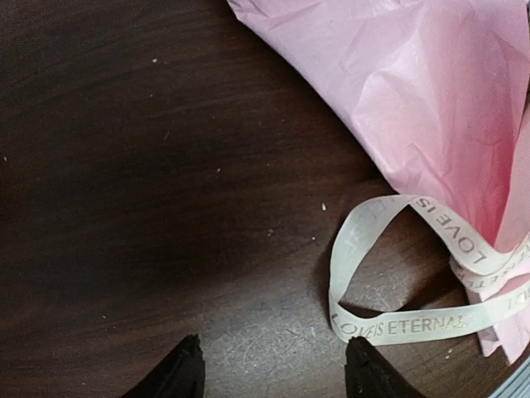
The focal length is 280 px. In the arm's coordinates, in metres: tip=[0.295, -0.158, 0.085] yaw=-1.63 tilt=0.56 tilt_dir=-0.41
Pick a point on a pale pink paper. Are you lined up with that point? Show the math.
Pale pink paper: at (424, 78)
Going straight down, the gripper lands at: (248, 303)
Error right in the image ≈ 0.106 m
Error up in the image ≈ 0.145 m
Image right, in the arm's axes = (cos(yaw), sin(yaw)) = (cos(-1.63), sin(-1.63)) = (-0.059, -0.998)
Image up, in the arm's axes = (-sin(yaw), cos(yaw)) = (0.998, -0.059)
Move = error right * image right + error up * image up = 0.106 * (-0.059, -0.998) + 0.145 * (0.998, -0.059) = (0.138, -0.114) m
Target = tip + move = (0.295, -0.158) + (0.138, -0.114) = (0.433, -0.272) m
Distance to move = sqrt(0.138^2 + (-0.114)^2) = 0.179 m
Lined up (within 0.02 m)? 0.179 >= 0.02, so no
